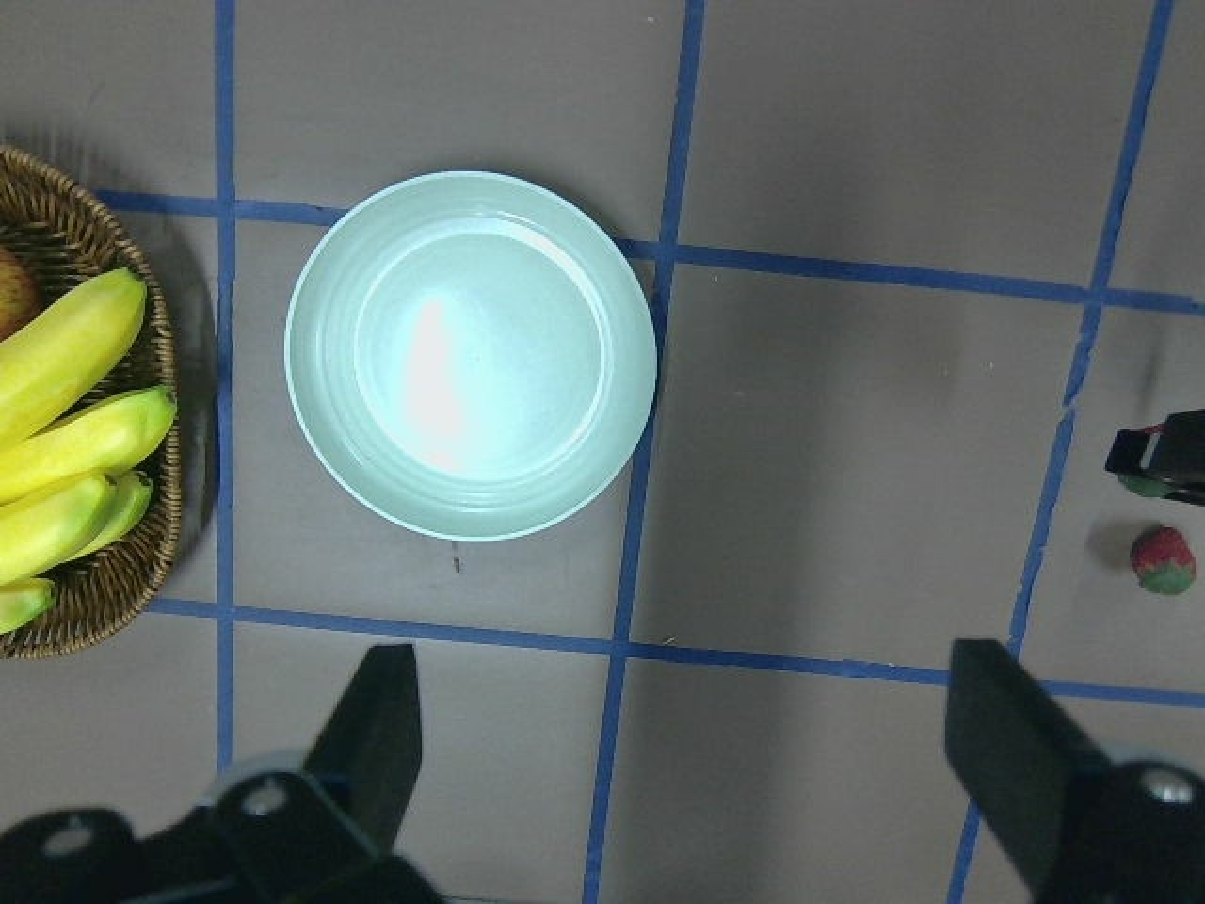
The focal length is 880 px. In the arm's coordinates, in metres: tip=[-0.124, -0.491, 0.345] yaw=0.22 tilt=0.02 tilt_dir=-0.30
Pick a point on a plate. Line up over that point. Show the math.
Plate: at (471, 353)
Going straight down, the gripper lands at: (639, 392)
Gap right in the picture ≈ -0.091 m
Gap up in the picture ≈ 0.021 m
Picture right, in the arm's axes = (cos(yaw), sin(yaw)) = (cos(0.22), sin(0.22)) = (0.976, 0.218)
Picture up, in the arm's axes = (-sin(yaw), cos(yaw)) = (-0.218, 0.976)
Move = gap right × picture right + gap up × picture up = -0.091 × (0.976, 0.218) + 0.021 × (-0.218, 0.976) = (-0.093, 0.001) m
Target = tip + move = (-0.124, -0.491) + (-0.093, 0.001) = (-0.217, -0.490) m
Distance to move = √((-0.093)² + 0.001²) = 0.093 m
Lined up before the move (within 0.02 m)? 0.093 ≥ 0.02, so no
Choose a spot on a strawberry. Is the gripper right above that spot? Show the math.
Strawberry: at (1160, 560)
Going straight down, the gripper lands at: (639, 392)
Gap right in the picture ≈ 0.293 m
Gap up in the picture ≈ -0.101 m
Picture right, in the arm's axes = (cos(yaw), sin(yaw)) = (cos(0.22), sin(0.22)) = (0.976, 0.218)
Picture up, in the arm's axes = (-sin(yaw), cos(yaw)) = (-0.218, 0.976)
Move = gap right × picture right + gap up × picture up = 0.293 × (0.976, 0.218) + (-0.101) × (-0.218, 0.976) = (0.308, -0.035) m
Target = tip + move = (-0.124, -0.491) + (0.308, -0.035) = (0.184, -0.526) m
Distance to move = √(0.308² + (-0.035)²) = 0.310 m
Lined up (within 0.02 m)? 0.310 ≥ 0.02, so no
